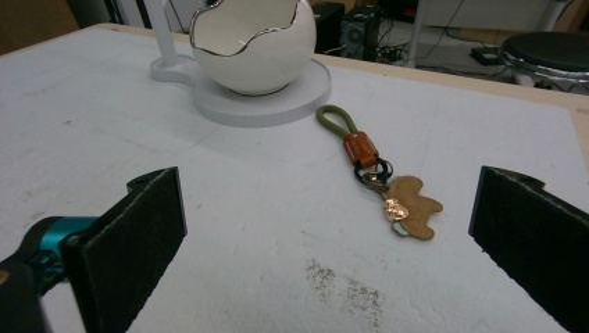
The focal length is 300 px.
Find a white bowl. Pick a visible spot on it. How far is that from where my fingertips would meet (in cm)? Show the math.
Where the fingertips would meet: at (318, 183), depth ≈ 11.2 cm
White bowl: at (275, 54), depth ≈ 28.3 cm
Forward = object depth - fingertip depth = 28.3 - 11.2 = 17.1 cm
Right of the fingertips ≈ -2.6 cm
Down from the fingertips ≈ -11.1 cm
Distance = sqrt(forward^2 + right^2 + down^2) = sqrt(17.1^2 + (-2.6)^2 + (-11.1)^2) = 20.6 cm
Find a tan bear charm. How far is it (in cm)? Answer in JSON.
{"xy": [422, 206], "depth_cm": 22.2}
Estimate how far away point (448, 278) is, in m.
0.184
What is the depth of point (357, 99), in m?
0.349
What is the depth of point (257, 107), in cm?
31.7
